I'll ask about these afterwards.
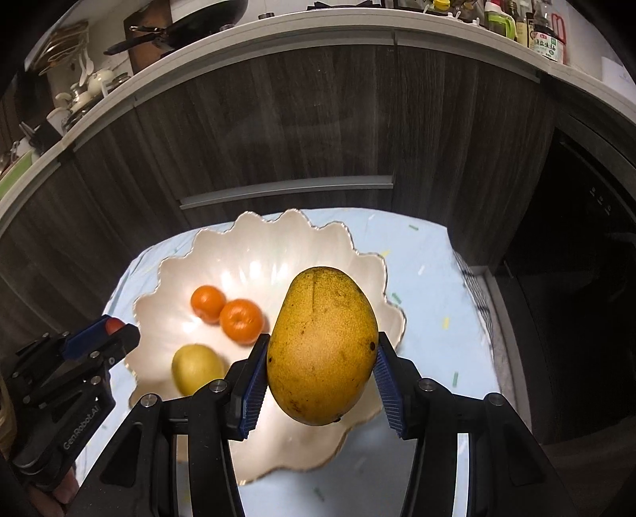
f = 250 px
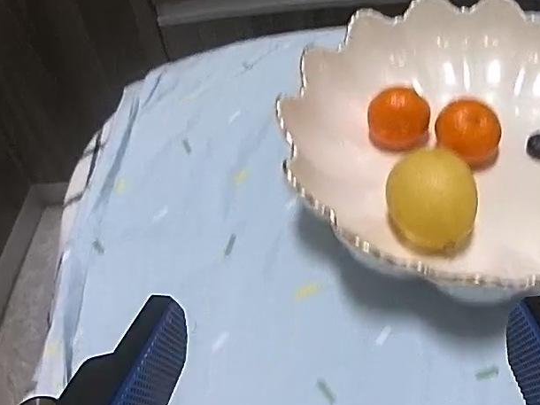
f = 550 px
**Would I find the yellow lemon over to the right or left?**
Right.

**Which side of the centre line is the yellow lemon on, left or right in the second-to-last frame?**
Left.

